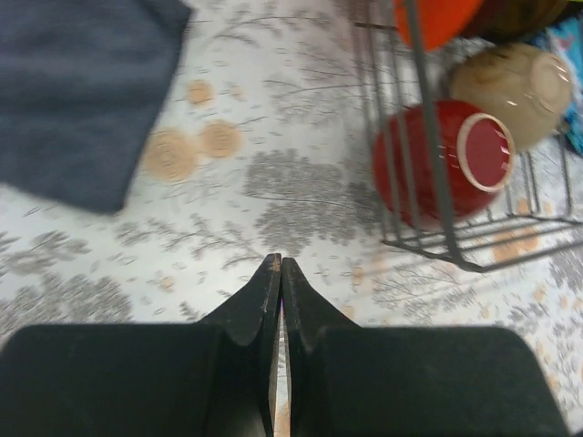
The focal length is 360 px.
Which has the larger depth value, the spot at (81, 224) or the spot at (404, 309)? -> The spot at (404, 309), I'd say.
Could you figure out which of the spot at (93, 53) and the spot at (506, 55) is farther away? -> The spot at (506, 55) is deeper.
What is the depth value of the spot at (192, 137)? -> The depth is 27.2cm.
Distance of the spot at (89, 312) from the lens? -> It's 24.2cm away.
Is the spot at (225, 37) more than 20cm from where the picture was taken? Yes or no? -> yes
Roughly how far is the spot at (506, 55) from the spot at (404, 309) in the actual scene? -> Estimated: 24.6cm.
